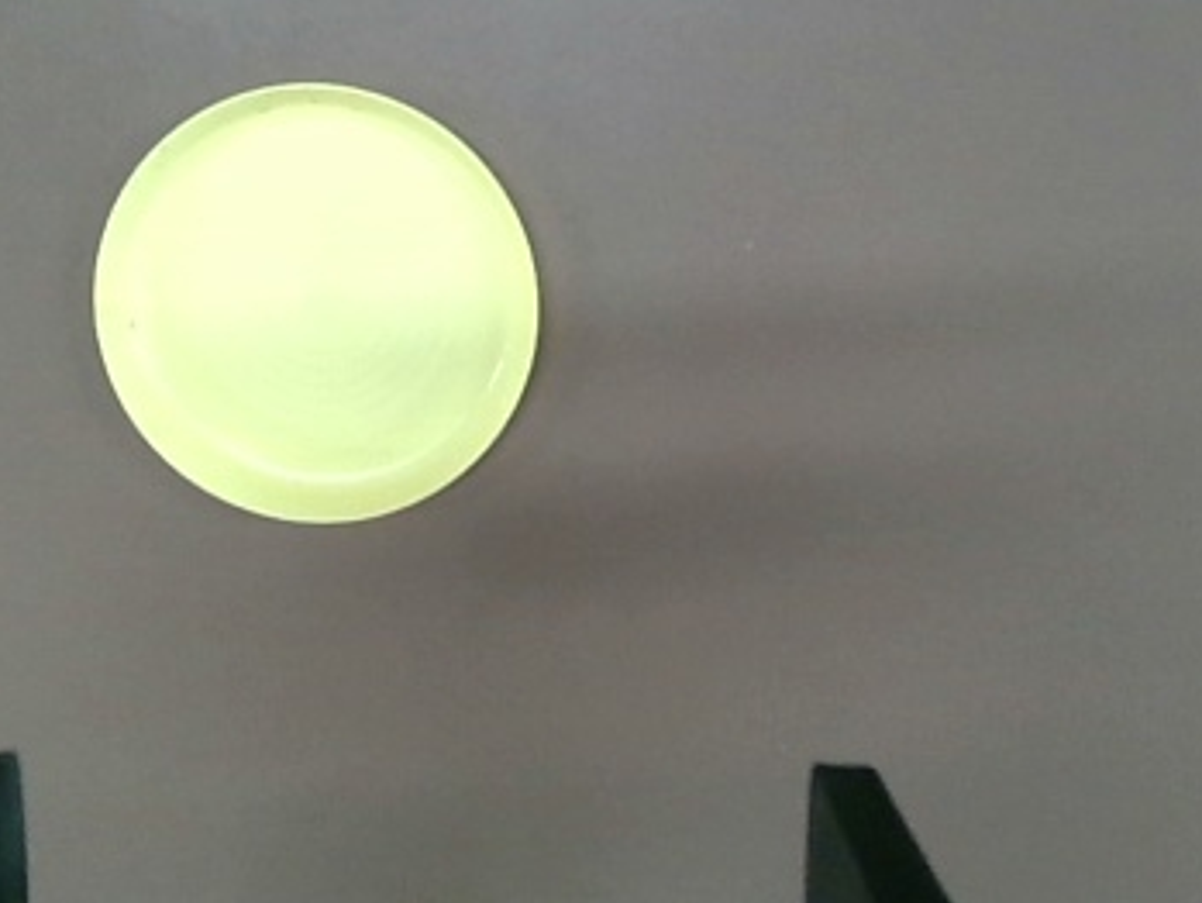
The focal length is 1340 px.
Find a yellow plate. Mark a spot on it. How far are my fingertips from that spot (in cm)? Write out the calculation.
Where the fingertips would meet: at (427, 790), depth ≈ 16.4 cm
Yellow plate: at (311, 305), depth ≈ 56.6 cm
Ahead = object depth - fingertip depth = 56.6 - 16.4 = 40.2 cm
Right of the fingertips ≈ -7.5 cm
Down from the fingertips ≈ -6.0 cm
Total distance = sqrt(ahead^2 + right^2 + down^2) = sqrt(40.2^2 + (-7.5)^2 + (-6.0)^2) = 41.3 cm
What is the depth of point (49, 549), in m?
0.594
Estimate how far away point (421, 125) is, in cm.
55.1
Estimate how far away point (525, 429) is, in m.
0.576
